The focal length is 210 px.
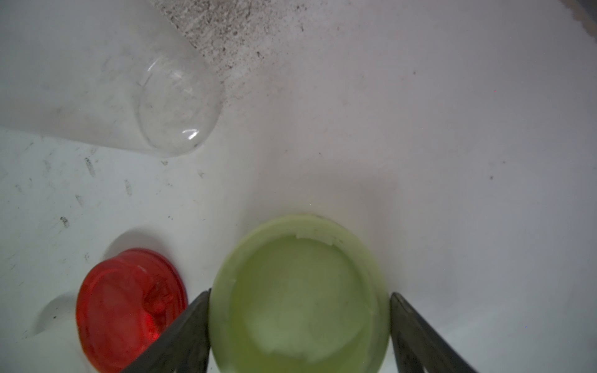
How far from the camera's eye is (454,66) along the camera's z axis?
10.3 centimetres

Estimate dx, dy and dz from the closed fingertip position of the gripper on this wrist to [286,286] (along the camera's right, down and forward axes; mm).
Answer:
(-7, -6, 4)

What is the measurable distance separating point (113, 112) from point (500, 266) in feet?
0.76

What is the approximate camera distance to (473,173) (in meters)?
0.10

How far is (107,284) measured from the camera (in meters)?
0.12

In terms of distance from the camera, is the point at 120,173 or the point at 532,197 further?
the point at 120,173

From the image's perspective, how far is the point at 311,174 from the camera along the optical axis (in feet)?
0.37

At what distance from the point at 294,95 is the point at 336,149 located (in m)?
0.04

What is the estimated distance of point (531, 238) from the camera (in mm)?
94

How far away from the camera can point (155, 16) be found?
0.441 ft

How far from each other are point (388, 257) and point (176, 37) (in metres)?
0.17

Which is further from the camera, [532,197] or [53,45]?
[53,45]

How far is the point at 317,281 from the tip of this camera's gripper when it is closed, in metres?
0.01

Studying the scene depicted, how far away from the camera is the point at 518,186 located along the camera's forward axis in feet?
0.32

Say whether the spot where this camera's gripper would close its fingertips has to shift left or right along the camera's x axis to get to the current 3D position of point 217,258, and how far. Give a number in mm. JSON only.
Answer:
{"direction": "left", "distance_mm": 48}

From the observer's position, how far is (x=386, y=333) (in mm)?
90

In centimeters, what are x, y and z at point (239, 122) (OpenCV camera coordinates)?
(-3.5, -3.4, 12.1)

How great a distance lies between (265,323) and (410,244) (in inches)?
3.11

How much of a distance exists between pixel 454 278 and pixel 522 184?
0.166ft

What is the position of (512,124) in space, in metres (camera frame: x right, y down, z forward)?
(0.099, -0.026, 0.098)

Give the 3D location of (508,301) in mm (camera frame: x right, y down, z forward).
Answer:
(95, 50, 95)

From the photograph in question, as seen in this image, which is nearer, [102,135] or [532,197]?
[532,197]

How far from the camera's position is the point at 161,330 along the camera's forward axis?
110 mm

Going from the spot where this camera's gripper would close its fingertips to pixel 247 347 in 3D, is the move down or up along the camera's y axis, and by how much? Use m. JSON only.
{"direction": "down", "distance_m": 0.018}

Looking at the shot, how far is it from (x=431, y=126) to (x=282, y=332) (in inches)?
4.64
